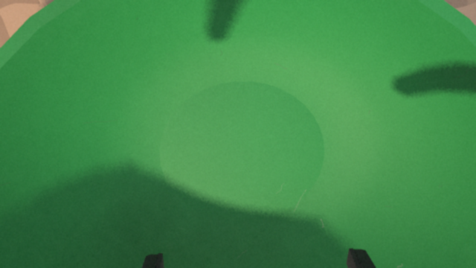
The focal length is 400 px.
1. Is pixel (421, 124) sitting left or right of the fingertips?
Right.
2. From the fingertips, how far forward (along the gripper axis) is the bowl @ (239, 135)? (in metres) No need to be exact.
0.06 metres.
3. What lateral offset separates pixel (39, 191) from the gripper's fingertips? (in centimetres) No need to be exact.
8 centimetres to the left.
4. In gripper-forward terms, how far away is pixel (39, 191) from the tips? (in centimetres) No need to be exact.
3 centimetres.
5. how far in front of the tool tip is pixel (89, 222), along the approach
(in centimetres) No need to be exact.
4 centimetres.
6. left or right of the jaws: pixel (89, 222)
Left.
